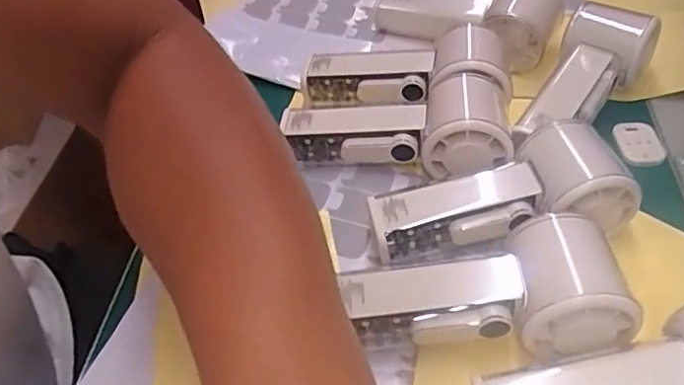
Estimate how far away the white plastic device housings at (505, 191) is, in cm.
35.3
